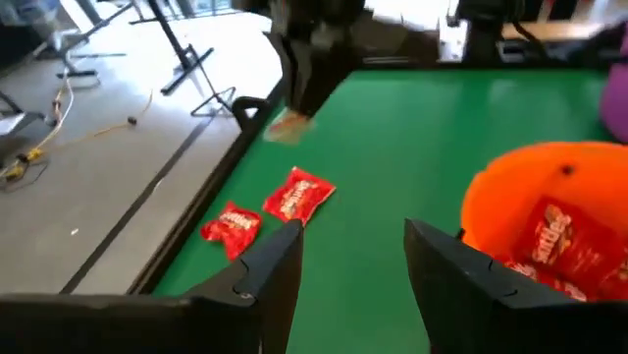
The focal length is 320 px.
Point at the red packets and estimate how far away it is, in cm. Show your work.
Pixel: (297, 195)
Opposite edges: (280, 219), (316, 176)
Span in pixels = √((316 - 280)² + (219 - 176)²) = 56 px
Real span ≈ 8.2 cm
Distance = focal length · real span / span in pixels = 320 · 8.2 / 56 = 46.9 cm
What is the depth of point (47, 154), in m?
2.408
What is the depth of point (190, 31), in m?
3.501
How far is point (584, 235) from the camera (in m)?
0.268
